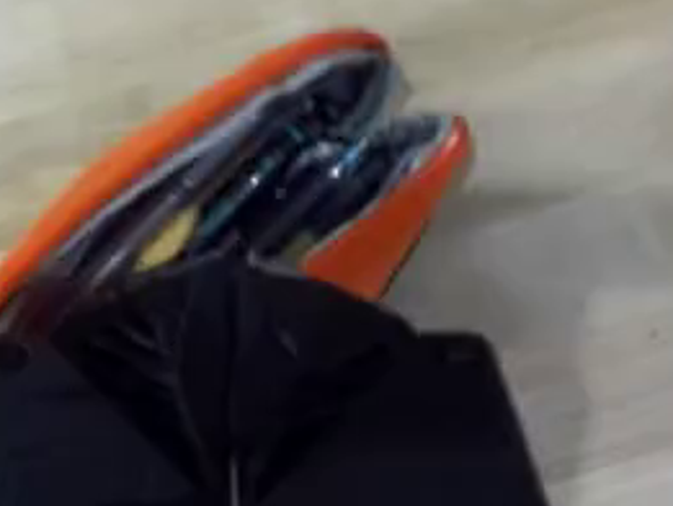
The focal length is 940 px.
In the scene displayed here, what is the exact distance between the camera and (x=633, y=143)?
13.91 inches

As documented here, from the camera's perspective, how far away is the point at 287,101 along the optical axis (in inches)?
10.84

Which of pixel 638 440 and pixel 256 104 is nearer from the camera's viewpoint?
pixel 256 104

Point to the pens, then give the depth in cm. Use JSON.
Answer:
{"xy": [290, 166], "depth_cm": 29.4}

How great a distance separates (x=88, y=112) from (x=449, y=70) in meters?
0.138

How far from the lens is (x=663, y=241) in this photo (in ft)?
1.148

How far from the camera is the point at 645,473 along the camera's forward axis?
34.2 centimetres

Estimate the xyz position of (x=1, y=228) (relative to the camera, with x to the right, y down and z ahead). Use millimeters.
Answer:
(-129, -9, 350)

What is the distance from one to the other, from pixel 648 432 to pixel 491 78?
0.136 m

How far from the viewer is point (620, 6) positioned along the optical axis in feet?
1.175

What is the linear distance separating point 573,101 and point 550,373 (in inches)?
3.88

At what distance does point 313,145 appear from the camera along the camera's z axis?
29.4 cm

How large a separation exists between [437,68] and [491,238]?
0.066m

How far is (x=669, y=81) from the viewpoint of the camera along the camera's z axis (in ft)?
1.166

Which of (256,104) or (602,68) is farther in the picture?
(602,68)

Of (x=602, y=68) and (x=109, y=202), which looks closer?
(x=109, y=202)

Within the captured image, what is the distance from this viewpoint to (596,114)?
1.162 feet

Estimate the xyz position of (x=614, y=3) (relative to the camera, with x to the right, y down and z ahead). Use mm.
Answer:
(101, -92, 358)
